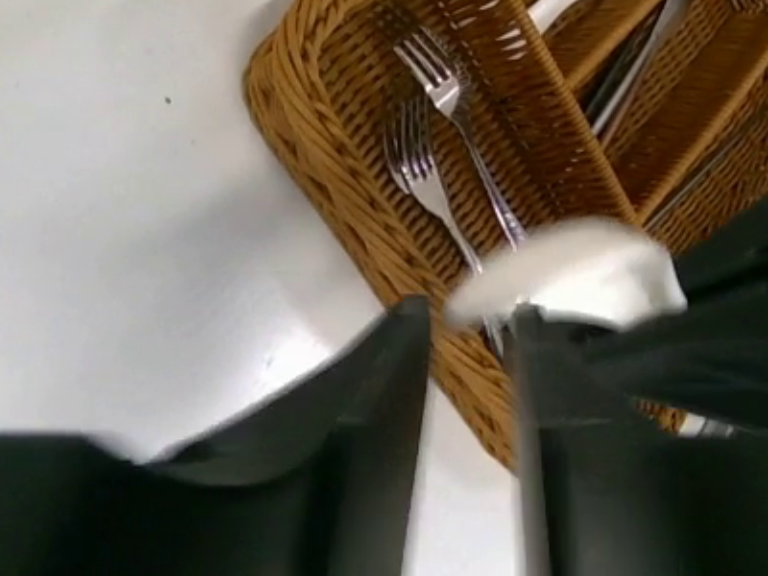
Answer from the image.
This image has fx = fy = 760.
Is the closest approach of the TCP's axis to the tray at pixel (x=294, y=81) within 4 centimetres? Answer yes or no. No
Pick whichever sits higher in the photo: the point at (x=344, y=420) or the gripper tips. The gripper tips
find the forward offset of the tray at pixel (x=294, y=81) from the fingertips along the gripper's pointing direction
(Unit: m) Roughly 0.127 metres
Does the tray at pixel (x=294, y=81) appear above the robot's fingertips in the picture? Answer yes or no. Yes
